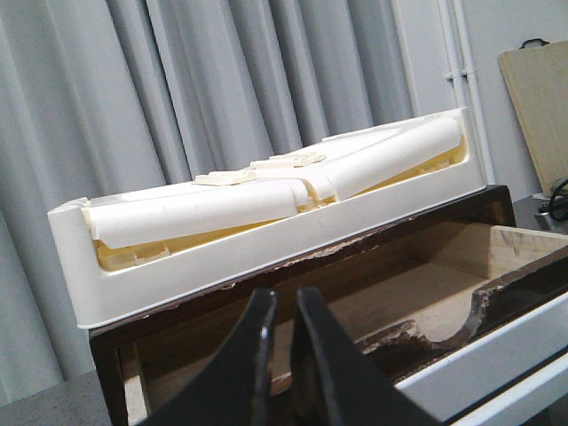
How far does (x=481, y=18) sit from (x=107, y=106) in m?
0.918

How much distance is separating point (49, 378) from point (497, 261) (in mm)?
682

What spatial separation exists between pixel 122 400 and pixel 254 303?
194 mm

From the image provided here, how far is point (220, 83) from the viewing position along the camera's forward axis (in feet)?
2.679

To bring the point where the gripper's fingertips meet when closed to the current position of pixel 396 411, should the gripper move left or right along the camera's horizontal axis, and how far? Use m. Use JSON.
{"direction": "right", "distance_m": 0.017}

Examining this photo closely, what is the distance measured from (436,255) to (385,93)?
2.197 ft

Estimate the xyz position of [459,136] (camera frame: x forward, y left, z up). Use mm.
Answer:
(363, -144, 49)

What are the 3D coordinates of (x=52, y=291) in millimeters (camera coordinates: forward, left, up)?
(722, 379, -157)

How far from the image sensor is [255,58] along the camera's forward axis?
2.813ft

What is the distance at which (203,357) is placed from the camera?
12.70 inches

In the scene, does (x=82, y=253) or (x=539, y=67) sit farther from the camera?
(x=539, y=67)

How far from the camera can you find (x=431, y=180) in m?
0.349

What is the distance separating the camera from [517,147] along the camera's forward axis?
46.57 inches

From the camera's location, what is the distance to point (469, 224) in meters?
0.398

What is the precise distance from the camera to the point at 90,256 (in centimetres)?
25.2

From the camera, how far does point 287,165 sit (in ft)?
1.290

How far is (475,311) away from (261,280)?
128mm

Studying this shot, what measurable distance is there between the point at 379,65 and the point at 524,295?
2.871ft

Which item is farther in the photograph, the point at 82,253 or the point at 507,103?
the point at 507,103

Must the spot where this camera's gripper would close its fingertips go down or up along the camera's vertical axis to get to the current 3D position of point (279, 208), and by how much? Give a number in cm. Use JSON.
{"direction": "up", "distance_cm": 2.4}

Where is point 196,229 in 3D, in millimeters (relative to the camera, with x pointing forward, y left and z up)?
(279, 56, -22)

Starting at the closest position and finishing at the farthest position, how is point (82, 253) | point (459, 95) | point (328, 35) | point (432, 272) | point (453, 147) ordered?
point (82, 253)
point (453, 147)
point (432, 272)
point (328, 35)
point (459, 95)

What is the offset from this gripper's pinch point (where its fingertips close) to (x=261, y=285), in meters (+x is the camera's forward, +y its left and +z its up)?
(0.171, 0.015, -0.026)

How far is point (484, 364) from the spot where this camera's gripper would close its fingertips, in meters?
0.148

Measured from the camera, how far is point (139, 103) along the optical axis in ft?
2.491

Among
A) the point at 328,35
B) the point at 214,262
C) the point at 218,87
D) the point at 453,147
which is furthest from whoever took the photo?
the point at 328,35
